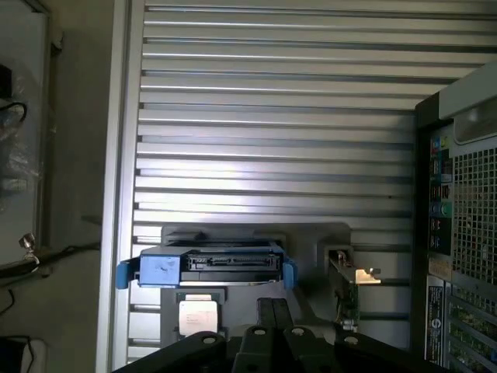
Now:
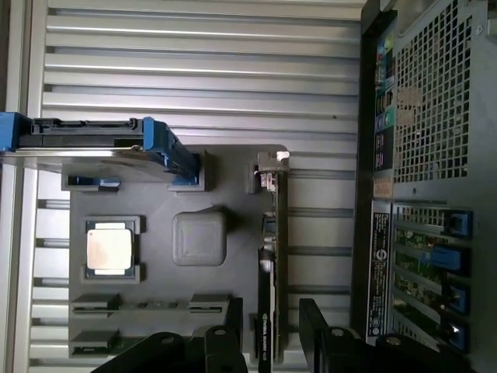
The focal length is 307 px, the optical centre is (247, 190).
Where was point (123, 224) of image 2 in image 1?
[209, 296]
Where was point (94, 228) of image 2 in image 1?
[184, 299]
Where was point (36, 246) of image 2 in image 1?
[130, 311]
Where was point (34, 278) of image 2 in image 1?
[129, 339]
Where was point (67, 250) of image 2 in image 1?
[158, 315]
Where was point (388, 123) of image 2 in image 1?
[445, 214]
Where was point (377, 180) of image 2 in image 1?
[432, 259]
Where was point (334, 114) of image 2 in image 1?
[390, 194]
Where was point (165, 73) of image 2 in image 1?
[240, 159]
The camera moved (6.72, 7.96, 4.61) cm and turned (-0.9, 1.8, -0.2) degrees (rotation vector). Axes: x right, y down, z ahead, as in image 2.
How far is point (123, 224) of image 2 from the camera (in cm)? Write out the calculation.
Same point in image 1: (209, 296)
Lens distortion: small
With the camera's turn undone = (209, 296) rotated by (0.9, -1.8, 0.2) degrees = (199, 291)
Parallax in x = 199 - 123 = 76 px
Pixels from centre = 199 - 247 = -48 px
Depth = (focal length × move right - pixels from centre × move ahead) / parallax = (307 × 6.72 - (-48) × 4.61) / 76 = (2063.04 - (-221.28)) / 76 = 2284.32 / 76 = 30.1 cm
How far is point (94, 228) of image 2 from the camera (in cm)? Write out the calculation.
Same point in image 1: (184, 299)
Lens distortion: small
With the camera's turn undone = (184, 299) rotated by (0.9, -1.8, 0.2) degrees = (174, 294)
Parallax in x = 174 - 94 = 80 px
Pixels from centre = 174 - 247 = -73 px
Depth = (focal length × move right - pixels from centre × move ahead) / parallax = (307 × 6.72 - (-73) × 4.61) / 80 = (2063.04 - (-336.53)) / 80 = 2399.57 / 80 = 30.0 cm
